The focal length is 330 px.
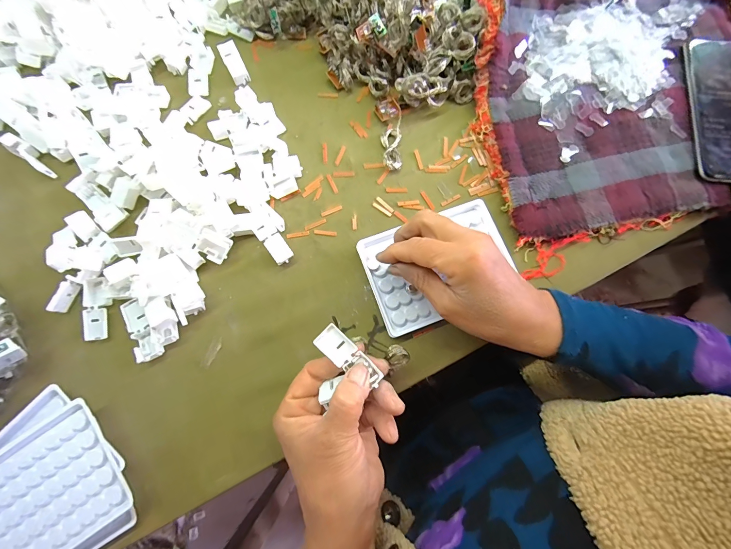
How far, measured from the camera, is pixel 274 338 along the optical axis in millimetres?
299

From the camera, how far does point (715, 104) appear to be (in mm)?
334

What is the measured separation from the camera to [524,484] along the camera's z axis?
0.791ft

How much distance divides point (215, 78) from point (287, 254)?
21.7cm

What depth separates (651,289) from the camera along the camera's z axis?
1.070 m

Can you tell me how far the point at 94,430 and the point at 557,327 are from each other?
365 mm

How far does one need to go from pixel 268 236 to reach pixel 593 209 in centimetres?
31.1

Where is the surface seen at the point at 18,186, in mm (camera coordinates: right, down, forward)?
(-341, -86, 323)

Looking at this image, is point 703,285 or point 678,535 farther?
point 703,285

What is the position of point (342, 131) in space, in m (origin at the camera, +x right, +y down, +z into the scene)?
(-0.024, -0.152, 0.349)

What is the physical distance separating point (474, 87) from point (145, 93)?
1.129 feet

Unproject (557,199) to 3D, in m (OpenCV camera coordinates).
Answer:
(0.186, -0.072, 0.319)

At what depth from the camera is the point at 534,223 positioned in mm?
310

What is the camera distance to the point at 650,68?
347mm

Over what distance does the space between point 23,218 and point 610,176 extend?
576 mm

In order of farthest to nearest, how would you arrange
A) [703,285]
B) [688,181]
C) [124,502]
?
[703,285] → [688,181] → [124,502]

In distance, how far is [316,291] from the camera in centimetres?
30.9

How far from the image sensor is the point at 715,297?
0.646m

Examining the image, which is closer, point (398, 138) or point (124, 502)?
point (124, 502)

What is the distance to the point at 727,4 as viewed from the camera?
1.189ft

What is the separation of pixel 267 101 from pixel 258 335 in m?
0.241

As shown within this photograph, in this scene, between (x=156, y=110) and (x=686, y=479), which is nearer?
(x=686, y=479)

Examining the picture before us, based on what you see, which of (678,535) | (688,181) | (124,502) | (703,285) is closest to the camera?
(678,535)
